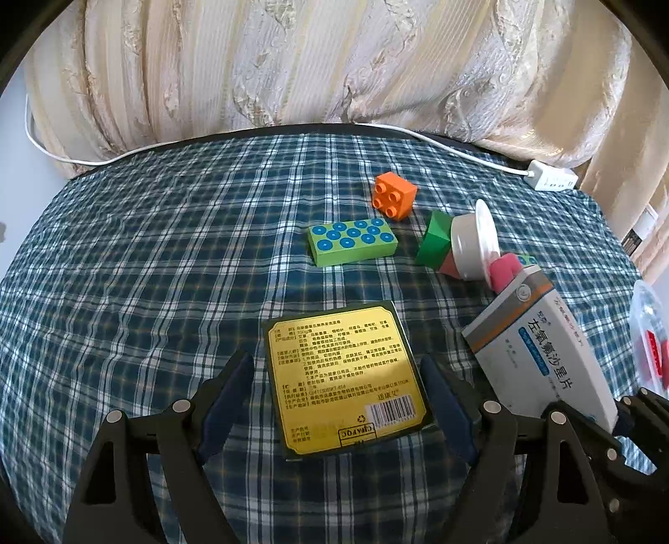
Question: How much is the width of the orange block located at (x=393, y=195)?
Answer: 0.038 metres

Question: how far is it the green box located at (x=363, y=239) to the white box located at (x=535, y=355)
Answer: 0.135 metres

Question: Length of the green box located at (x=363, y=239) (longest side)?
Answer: 0.062 metres

